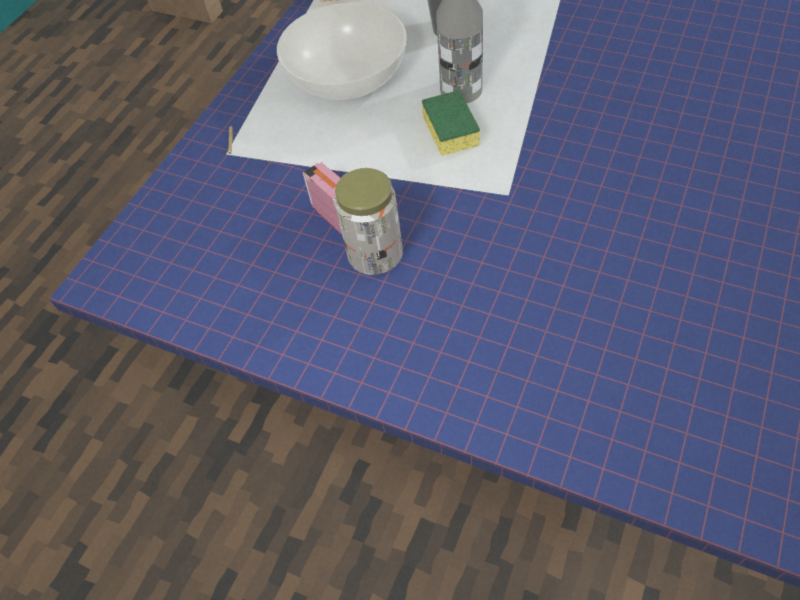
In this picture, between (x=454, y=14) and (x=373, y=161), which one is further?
(x=373, y=161)

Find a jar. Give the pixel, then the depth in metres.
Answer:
(369,220), 0.828 metres

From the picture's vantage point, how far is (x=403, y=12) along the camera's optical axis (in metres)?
1.226

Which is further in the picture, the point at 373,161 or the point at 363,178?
the point at 373,161

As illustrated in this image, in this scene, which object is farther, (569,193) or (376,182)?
(569,193)

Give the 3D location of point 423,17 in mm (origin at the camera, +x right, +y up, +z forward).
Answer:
(39, 470, 1213)

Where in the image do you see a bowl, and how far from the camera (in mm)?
(342,50), 1166 mm

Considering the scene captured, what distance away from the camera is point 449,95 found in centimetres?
104.8

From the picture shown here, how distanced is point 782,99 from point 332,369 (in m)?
0.742

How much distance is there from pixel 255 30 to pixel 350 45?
1.702 meters

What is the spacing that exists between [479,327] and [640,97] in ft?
1.508

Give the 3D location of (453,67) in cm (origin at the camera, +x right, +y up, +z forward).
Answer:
(7.6, 32.9, 103.2)

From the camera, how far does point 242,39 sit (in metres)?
2.671

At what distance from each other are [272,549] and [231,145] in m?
0.940

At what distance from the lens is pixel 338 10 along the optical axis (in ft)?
3.761

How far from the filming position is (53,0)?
292.9 centimetres

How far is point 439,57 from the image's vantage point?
1.043 m

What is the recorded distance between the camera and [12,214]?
2.261 m

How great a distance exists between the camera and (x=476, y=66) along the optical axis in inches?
40.88
